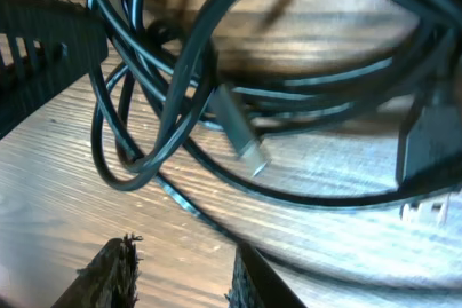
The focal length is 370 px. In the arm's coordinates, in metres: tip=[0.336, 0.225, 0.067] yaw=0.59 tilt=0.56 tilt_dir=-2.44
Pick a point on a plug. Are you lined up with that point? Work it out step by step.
Plug: pixel (433, 131)
Spot straight below the gripper: (283, 140)
Gap right in the image: about 0.046 m
Gap up in the image: about 0.025 m
Image right, in the arm's axes = (cos(yaw), sin(yaw)) = (cos(0.59), sin(0.59)) = (0.831, 0.556)
Image up, in the arm's axes = (-sin(yaw), cos(yaw)) = (-0.556, 0.831)
Move = gap right * image right + gap up * image up = 0.046 * (0.831, 0.556) + 0.025 * (-0.556, 0.831) = (0.024, 0.046) m
Target = tip + move = (0.336, 0.225) + (0.024, 0.046) = (0.360, 0.271) m
Distance to move = sqrt(0.024^2 + 0.046^2) = 0.052 m
Lined up (within 0.02 m)? 0.052 >= 0.02, so no
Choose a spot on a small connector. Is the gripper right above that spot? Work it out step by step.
Small connector: pixel (228, 109)
Spot straight below the gripper: (283, 140)
Gap right in the image: about -0.017 m
Gap up in the image: about 0.016 m
Image right, in the arm's axes = (cos(yaw), sin(yaw)) = (cos(0.59), sin(0.59)) = (0.831, 0.556)
Image up, in the arm's axes = (-sin(yaw), cos(yaw)) = (-0.556, 0.831)
Move = gap right * image right + gap up * image up = -0.017 * (0.831, 0.556) + 0.016 * (-0.556, 0.831) = (-0.023, 0.004) m
Target = tip + move = (0.336, 0.225) + (-0.023, 0.004) = (0.313, 0.229) m
Distance to move = sqrt((-0.023)^2 + 0.004^2) = 0.023 m
Lined up (within 0.02 m)? 0.023 >= 0.02, so no
